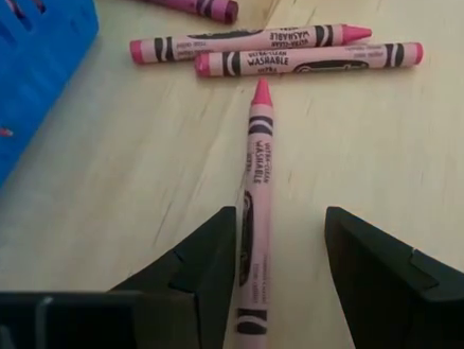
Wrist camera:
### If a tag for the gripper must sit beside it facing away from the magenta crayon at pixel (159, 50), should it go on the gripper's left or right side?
right

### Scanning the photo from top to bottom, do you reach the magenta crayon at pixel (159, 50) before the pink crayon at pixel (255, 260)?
yes

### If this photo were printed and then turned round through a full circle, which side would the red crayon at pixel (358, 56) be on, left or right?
right

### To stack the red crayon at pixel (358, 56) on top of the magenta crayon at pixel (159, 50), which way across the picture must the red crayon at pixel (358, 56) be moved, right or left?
left

